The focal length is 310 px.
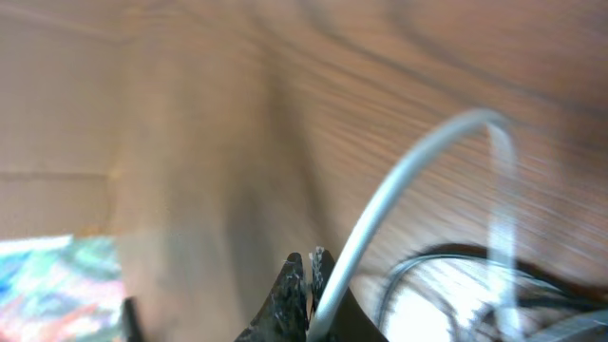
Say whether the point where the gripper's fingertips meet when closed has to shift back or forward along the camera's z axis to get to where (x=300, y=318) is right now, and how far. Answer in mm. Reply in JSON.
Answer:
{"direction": "back", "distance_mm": 36}

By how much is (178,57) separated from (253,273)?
0.34 m

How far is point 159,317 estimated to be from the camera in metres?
0.52

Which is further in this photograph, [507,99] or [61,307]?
[61,307]

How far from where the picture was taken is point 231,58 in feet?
1.07

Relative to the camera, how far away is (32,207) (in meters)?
0.86

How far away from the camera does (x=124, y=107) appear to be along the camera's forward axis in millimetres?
762

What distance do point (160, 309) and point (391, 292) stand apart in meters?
0.48

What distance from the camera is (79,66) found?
777 mm

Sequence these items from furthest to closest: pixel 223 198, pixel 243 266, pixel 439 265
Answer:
pixel 223 198 > pixel 243 266 > pixel 439 265

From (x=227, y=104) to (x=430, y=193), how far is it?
24.1 centimetres

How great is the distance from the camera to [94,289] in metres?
1.08

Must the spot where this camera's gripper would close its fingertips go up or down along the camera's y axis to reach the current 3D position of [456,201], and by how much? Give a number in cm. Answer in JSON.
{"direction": "up", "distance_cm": 1.9}

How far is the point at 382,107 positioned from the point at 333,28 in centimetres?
7.3

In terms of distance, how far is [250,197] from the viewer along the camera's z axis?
0.29 metres

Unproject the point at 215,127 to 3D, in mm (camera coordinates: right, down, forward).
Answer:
(-98, -48, 354)

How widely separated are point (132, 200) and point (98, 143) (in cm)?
32.1

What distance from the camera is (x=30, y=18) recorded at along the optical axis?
696 millimetres

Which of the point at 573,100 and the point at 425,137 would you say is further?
the point at 425,137

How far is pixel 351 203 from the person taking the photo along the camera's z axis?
0.647 ft

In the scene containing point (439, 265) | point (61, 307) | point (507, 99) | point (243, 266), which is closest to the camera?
point (507, 99)

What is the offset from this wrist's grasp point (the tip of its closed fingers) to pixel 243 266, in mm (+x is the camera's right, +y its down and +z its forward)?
(-56, 60, 207)

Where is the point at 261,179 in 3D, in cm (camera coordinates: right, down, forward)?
(-3.5, 0.8, 27.8)

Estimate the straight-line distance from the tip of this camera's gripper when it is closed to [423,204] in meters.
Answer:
0.09

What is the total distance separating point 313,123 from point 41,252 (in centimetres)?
114.5

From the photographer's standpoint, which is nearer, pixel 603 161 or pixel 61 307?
pixel 603 161

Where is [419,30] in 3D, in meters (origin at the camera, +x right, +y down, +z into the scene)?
(0.063, -0.074, 0.162)
